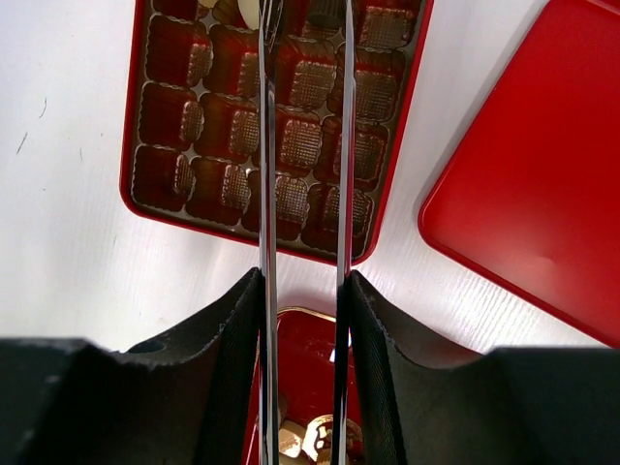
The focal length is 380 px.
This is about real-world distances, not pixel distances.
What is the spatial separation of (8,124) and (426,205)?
0.38 metres

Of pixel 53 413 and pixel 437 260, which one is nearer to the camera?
pixel 53 413

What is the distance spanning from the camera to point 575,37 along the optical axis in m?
0.24

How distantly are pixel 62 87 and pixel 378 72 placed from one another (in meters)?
0.27

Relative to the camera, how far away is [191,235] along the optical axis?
0.33 meters

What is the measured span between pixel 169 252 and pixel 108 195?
0.249 feet

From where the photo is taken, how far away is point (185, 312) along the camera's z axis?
1.110 feet

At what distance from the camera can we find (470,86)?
0.843 feet

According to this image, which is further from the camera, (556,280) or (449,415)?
(556,280)

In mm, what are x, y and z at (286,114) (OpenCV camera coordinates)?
(-18, -85, 276)

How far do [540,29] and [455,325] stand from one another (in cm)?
20.9

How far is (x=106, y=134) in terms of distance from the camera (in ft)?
1.07

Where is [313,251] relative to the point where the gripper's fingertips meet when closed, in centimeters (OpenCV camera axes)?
(0.4, -0.5, 9.7)

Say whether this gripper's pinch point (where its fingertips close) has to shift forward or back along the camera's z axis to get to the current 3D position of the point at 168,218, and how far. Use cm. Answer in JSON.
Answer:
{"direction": "forward", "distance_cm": 11.9}

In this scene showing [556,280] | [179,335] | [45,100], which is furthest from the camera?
[45,100]

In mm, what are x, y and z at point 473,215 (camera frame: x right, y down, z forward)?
(115, -12, 268)

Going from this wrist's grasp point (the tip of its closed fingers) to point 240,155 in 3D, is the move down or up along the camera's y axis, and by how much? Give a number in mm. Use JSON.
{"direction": "up", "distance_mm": 76}

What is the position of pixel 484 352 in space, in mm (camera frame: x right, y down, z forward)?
(131, 91, 284)

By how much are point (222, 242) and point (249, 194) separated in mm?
54

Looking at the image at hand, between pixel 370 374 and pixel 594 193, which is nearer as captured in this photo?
pixel 370 374

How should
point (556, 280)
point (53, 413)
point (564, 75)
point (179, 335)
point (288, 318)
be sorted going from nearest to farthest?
point (53, 413) → point (179, 335) → point (564, 75) → point (556, 280) → point (288, 318)

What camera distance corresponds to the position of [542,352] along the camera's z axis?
1.34 inches

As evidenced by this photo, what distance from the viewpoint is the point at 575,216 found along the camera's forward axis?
0.832 ft

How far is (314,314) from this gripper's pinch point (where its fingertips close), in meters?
0.16

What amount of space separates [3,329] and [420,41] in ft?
1.55

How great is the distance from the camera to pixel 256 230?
25.9 cm

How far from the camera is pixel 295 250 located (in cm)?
24.8
